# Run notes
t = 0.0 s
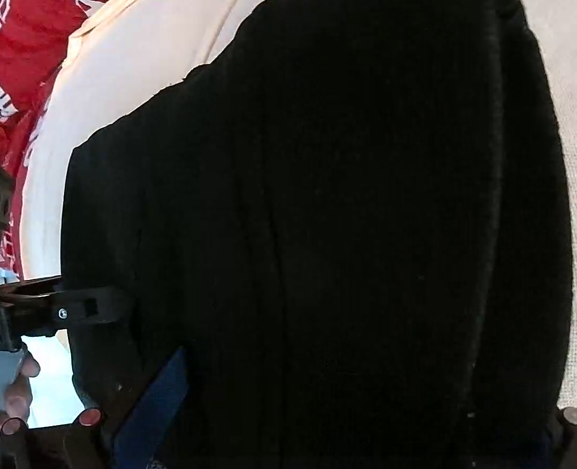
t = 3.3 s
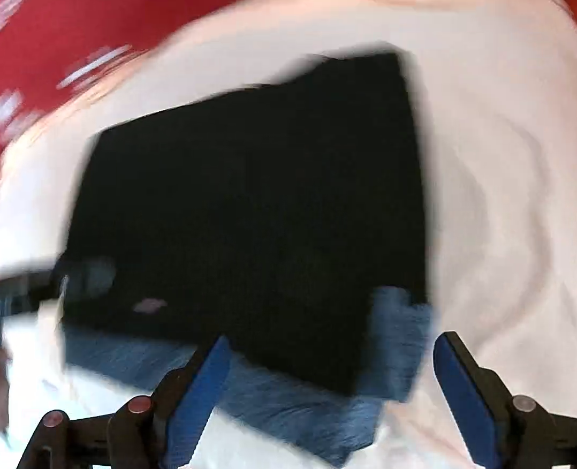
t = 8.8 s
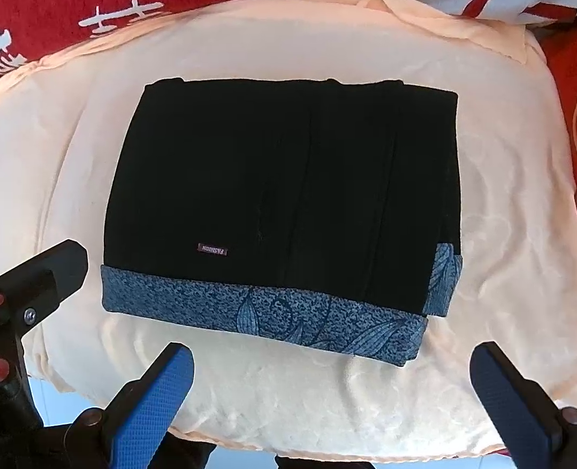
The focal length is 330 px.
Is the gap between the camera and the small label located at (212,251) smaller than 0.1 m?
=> no
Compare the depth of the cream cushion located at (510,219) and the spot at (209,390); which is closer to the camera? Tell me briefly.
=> The cream cushion located at (510,219), I think.
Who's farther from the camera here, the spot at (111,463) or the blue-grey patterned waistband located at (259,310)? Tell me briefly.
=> The blue-grey patterned waistband located at (259,310) sits farther back.
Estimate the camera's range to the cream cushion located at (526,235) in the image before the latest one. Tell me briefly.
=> Looks like 0.137 m.
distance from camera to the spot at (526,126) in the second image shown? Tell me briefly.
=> 0.143 m from the camera.
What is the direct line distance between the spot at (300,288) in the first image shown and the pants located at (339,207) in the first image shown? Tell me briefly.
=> About 0.026 m, straight-line.
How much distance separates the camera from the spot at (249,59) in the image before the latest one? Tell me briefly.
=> Roughly 0.248 m from the viewpoint.
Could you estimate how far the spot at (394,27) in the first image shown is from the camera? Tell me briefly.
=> It's about 0.079 m away.
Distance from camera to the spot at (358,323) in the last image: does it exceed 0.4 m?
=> no
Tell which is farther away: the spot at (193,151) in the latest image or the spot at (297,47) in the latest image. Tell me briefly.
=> The spot at (297,47) in the latest image is farther.
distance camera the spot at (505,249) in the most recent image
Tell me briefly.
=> 0.220 m from the camera.
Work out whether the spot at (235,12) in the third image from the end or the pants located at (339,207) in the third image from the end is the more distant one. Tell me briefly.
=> The spot at (235,12) in the third image from the end is more distant.
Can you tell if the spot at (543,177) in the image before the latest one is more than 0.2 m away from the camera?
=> no
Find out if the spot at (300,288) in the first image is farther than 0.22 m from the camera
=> no
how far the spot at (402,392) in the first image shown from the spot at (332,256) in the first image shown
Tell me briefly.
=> That's roughly 0.041 m.
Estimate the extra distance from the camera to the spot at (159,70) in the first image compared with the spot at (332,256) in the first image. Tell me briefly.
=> About 0.159 m.
